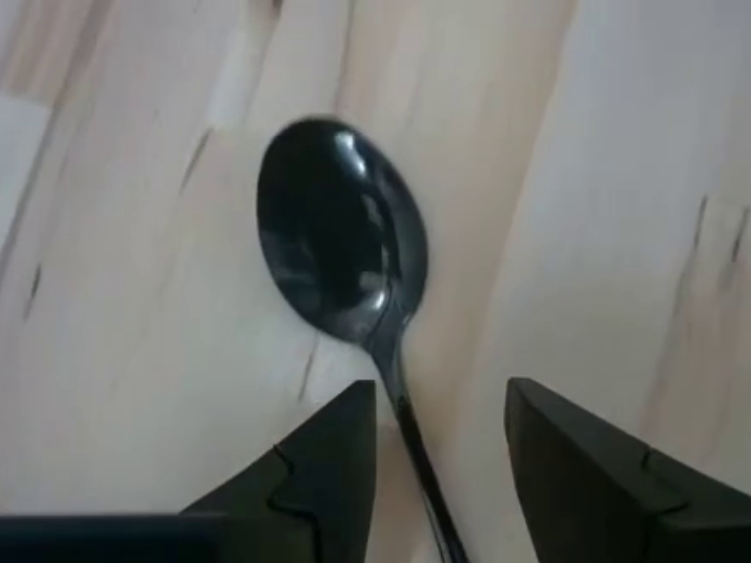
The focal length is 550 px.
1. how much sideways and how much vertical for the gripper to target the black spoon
2.4cm to the left and 3.1cm up
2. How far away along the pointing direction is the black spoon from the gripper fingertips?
3.4cm
